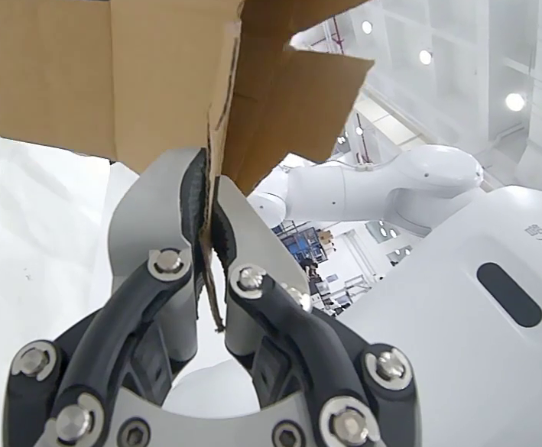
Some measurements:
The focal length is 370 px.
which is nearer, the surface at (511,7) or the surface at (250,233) the surface at (250,233)
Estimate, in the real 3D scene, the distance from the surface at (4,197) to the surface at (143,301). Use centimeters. 36.0 cm
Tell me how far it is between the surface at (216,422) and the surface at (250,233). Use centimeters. 5.1 cm
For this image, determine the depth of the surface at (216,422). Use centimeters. 6.5 cm
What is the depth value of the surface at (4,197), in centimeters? 33.8 cm
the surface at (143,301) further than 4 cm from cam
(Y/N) Y
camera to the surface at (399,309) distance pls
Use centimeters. 43.9 cm
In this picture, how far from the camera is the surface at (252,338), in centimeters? 9.0 cm
